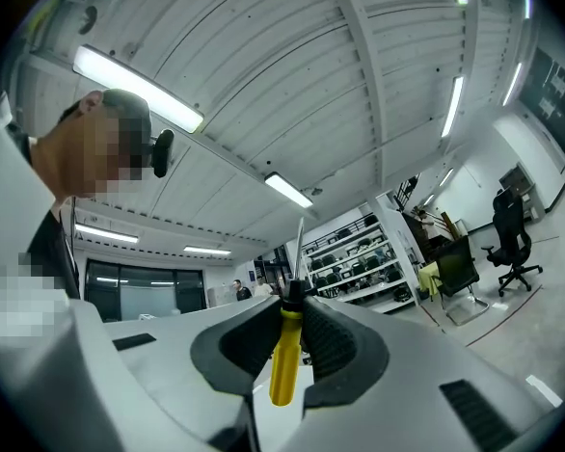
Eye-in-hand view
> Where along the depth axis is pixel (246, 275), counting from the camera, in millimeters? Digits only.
6413
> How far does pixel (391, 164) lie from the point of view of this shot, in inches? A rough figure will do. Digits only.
107
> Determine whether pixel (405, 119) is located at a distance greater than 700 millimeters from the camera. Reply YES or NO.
YES
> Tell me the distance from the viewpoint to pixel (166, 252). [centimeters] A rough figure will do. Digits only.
372
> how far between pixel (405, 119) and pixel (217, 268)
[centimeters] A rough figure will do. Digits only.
692
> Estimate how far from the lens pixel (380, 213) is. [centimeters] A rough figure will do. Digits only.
305
